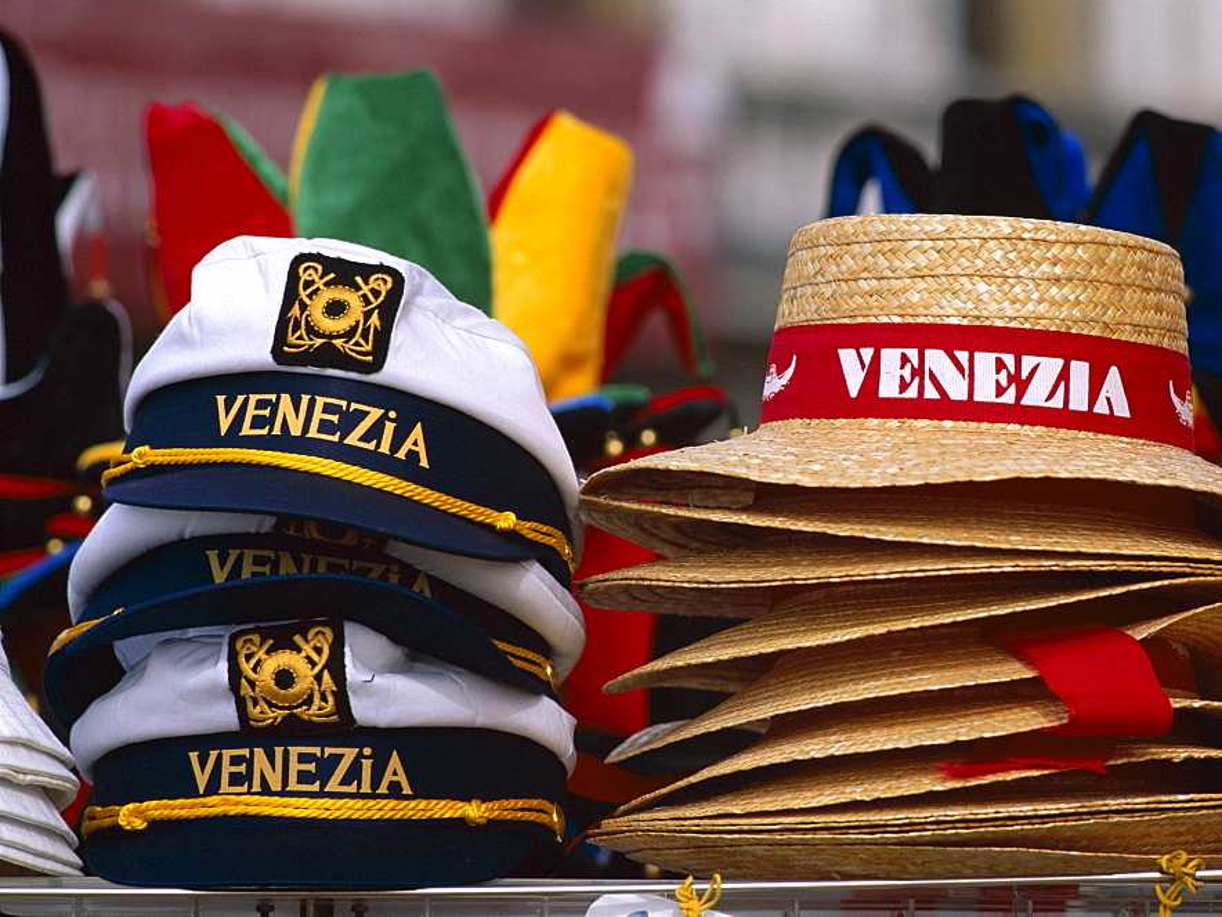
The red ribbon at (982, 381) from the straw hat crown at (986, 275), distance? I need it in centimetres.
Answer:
4.6 cm.
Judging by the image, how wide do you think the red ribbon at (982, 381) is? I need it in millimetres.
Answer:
41 mm.
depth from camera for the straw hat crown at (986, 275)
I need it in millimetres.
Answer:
1081 mm.
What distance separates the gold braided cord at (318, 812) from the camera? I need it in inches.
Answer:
38.6 in.
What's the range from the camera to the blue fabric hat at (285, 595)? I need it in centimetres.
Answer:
99.3 cm.
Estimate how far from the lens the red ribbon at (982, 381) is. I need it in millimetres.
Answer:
1073 mm.
